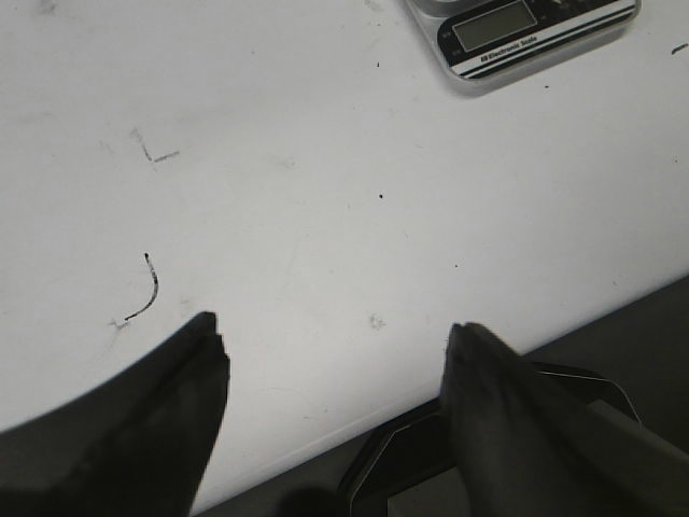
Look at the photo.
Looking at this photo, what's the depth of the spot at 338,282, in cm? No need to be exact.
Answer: 33 centimeters
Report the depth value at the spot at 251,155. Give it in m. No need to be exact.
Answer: 0.35 meters
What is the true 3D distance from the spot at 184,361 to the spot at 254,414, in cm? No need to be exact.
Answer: 23 centimeters
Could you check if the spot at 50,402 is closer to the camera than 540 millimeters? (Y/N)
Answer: Y
